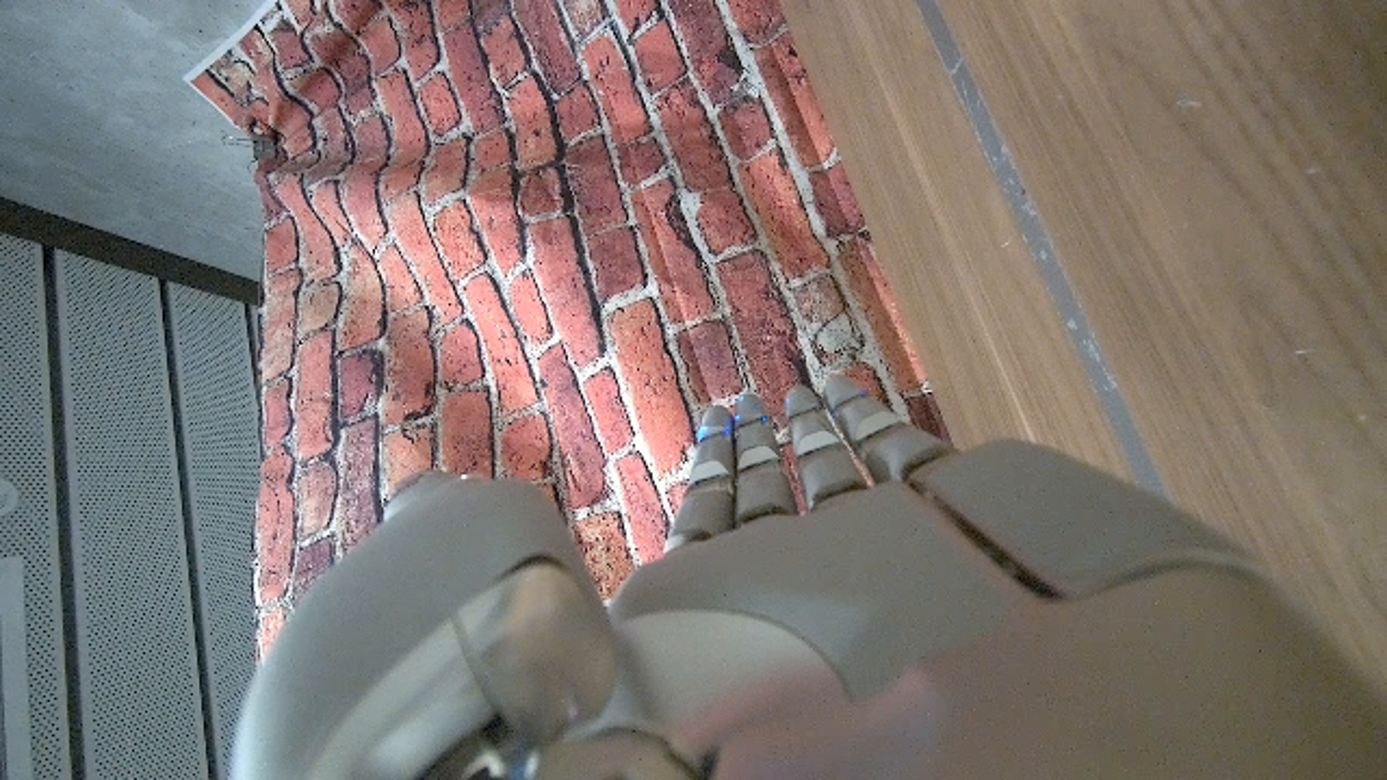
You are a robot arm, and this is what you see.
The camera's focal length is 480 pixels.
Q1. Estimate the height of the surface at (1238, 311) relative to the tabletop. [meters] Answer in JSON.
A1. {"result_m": 0.000}

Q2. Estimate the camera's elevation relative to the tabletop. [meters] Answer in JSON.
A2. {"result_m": 0.162}

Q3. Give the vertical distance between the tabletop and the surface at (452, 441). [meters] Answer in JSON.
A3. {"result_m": 0.541}

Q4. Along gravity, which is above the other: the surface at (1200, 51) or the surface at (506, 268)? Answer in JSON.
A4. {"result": "surface at (506, 268)"}

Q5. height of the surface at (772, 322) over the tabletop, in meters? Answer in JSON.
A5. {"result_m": 0.134}

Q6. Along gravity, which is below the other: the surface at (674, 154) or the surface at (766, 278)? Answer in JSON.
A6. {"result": "surface at (766, 278)"}

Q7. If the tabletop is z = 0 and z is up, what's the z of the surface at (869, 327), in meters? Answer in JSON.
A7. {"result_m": 0.037}

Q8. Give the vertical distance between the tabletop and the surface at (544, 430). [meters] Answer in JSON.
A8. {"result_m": 0.437}

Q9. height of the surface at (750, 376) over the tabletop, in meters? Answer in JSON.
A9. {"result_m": 0.174}

